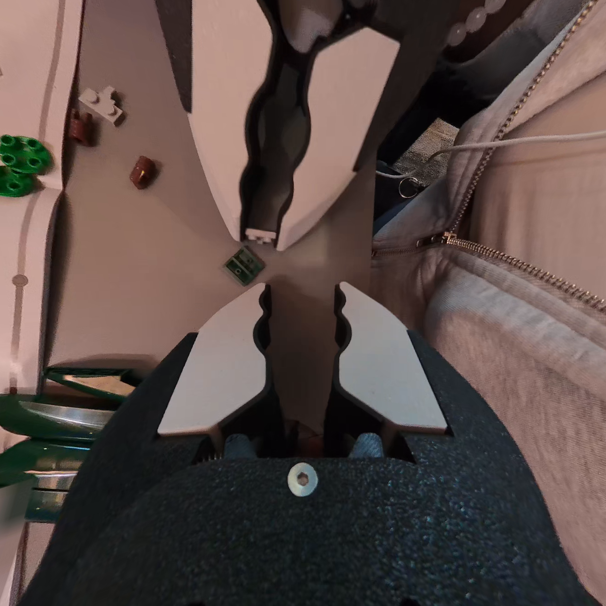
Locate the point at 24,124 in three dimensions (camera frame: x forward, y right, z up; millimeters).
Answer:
(113, -124, 80)

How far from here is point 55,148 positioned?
116mm

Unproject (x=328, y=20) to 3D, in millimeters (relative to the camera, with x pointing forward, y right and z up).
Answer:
(94, 9, 105)

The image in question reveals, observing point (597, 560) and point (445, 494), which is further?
point (597, 560)

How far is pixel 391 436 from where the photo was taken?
0.06m

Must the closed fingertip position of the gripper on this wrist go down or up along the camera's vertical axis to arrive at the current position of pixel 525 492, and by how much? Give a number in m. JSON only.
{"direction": "down", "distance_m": 0.047}

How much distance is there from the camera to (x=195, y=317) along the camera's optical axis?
5.37 inches

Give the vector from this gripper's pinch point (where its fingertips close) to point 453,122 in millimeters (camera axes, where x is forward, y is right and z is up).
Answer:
(156, 177, 204)

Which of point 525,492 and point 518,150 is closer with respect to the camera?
point 525,492

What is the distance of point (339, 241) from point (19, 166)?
0.16 meters

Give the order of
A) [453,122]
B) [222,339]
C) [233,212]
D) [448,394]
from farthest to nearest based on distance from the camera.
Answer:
[453,122] > [233,212] > [222,339] > [448,394]

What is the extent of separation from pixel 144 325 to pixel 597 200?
220mm

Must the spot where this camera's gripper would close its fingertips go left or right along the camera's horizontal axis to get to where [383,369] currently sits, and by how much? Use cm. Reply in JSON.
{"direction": "right", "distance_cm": 2.4}

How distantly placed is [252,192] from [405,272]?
129mm

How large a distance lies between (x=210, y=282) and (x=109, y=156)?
78 mm

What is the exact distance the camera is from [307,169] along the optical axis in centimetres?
10.9

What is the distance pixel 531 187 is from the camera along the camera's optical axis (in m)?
0.13

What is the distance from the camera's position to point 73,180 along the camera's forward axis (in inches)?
4.77

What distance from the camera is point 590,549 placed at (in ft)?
0.36

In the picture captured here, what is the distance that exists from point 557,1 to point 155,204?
0.888 ft

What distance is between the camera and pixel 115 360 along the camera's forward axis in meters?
0.12

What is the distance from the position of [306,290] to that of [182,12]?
0.400 ft

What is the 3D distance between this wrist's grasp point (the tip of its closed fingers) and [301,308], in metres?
0.02

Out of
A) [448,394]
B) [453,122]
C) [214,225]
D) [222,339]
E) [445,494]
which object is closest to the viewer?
[445,494]

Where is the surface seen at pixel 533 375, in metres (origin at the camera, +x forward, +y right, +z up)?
(0.111, 0.100, -0.032)

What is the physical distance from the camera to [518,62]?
0.18m

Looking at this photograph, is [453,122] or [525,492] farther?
[453,122]
